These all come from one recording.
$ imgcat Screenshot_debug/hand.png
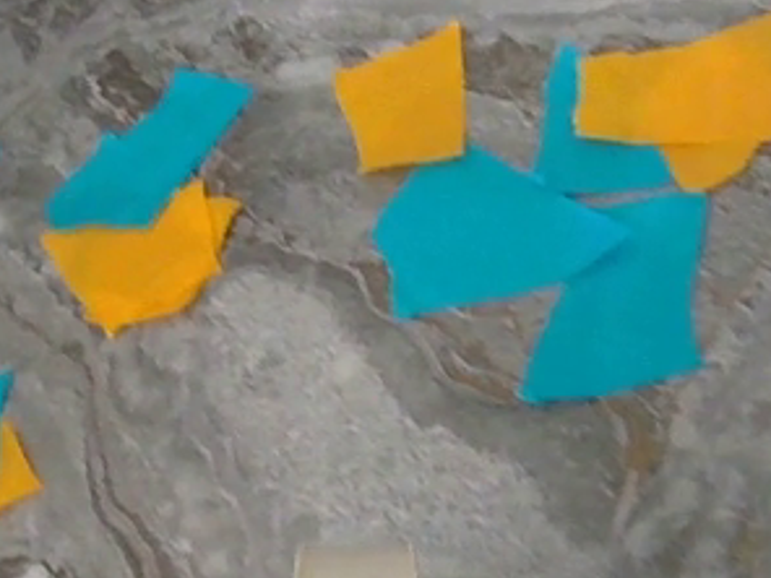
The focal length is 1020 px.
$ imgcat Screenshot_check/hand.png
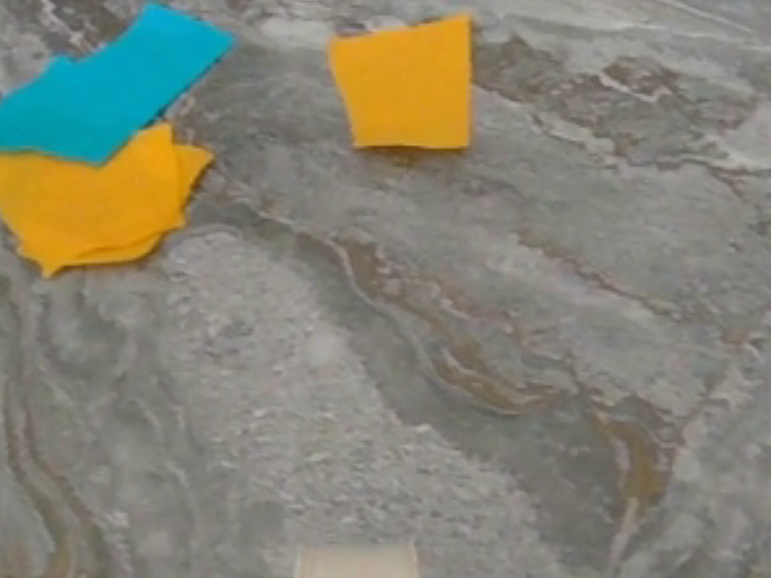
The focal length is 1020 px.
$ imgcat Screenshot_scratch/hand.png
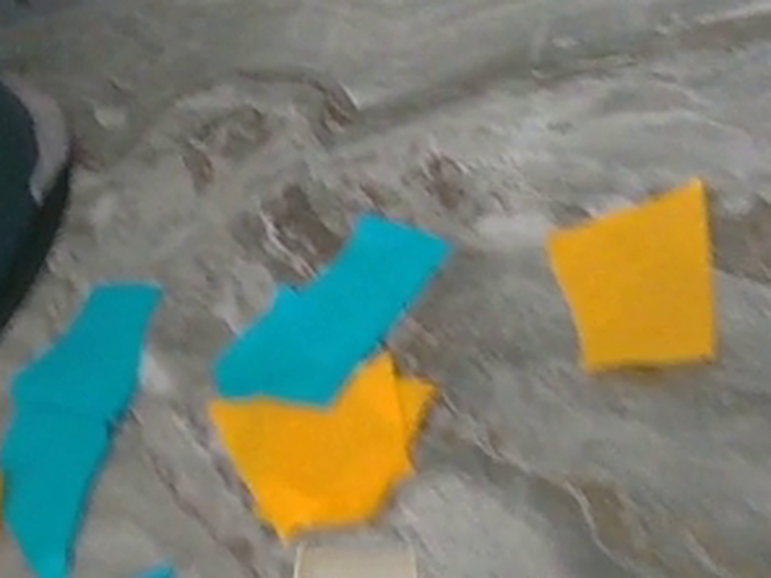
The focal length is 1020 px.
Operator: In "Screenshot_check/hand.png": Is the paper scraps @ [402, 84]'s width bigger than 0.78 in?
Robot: yes
